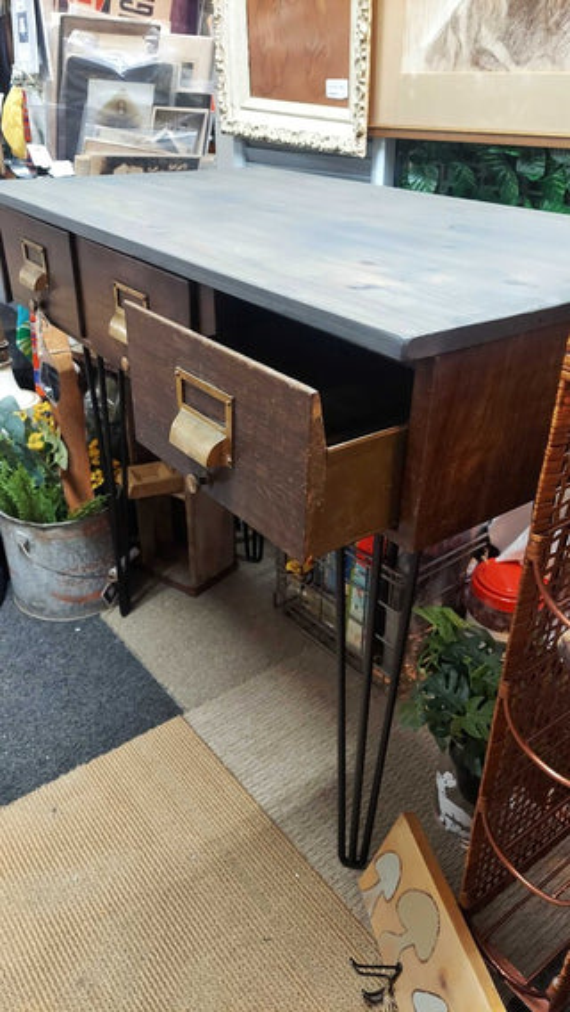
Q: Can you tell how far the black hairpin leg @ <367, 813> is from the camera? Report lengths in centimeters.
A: Roughly 122 centimeters from the viewpoint.
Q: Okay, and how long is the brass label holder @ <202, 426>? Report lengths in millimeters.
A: I'd guess 95 millimeters.
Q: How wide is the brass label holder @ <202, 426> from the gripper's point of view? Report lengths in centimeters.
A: Something like 6 centimeters.
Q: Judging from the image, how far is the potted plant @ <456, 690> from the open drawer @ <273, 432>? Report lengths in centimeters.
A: 49 centimeters
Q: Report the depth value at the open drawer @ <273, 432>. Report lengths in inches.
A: Depth: 33 inches.
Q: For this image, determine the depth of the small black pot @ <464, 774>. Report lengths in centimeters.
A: Roughly 123 centimeters from the viewpoint.
